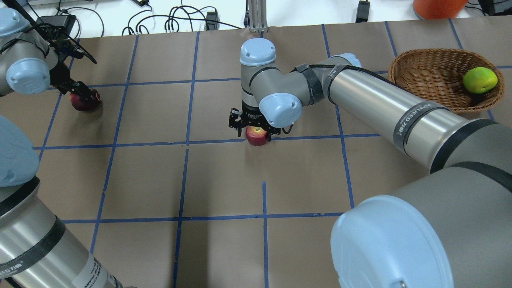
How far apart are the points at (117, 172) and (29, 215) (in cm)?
52.0
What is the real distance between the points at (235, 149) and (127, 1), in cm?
97.2
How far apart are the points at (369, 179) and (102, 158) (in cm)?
82.3
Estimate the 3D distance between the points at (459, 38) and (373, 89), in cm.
83.3
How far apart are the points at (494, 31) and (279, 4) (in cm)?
82.2
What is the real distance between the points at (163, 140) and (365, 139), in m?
0.638
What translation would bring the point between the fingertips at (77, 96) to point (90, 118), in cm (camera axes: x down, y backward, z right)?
6.6, -4.3, 1.6
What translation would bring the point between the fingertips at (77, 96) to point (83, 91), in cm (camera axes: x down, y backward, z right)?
-0.2, 8.3, 7.0
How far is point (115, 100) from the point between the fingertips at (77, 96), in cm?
11.3
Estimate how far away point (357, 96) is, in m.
0.459
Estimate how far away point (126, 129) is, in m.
0.929
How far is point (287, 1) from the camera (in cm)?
123.6
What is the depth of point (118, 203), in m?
0.827
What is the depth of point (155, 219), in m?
0.799
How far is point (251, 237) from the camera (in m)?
0.768
